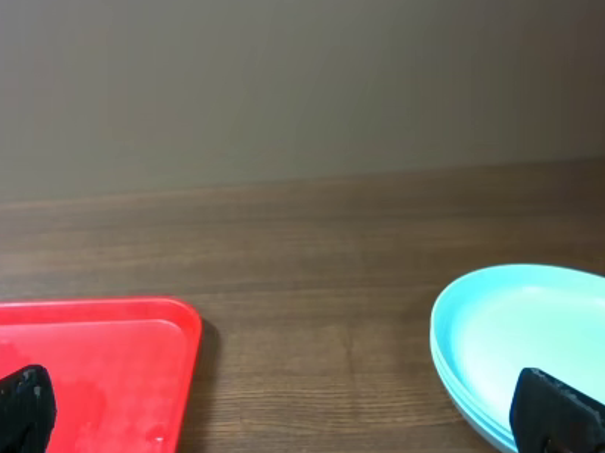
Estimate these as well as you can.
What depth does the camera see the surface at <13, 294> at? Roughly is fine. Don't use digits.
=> Four hundred thirty-five millimetres
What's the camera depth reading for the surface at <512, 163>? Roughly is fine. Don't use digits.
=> Six hundred thirty-six millimetres
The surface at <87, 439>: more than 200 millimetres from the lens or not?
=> Yep
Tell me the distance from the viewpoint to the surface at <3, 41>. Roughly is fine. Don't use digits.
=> Five hundred fifteen millimetres
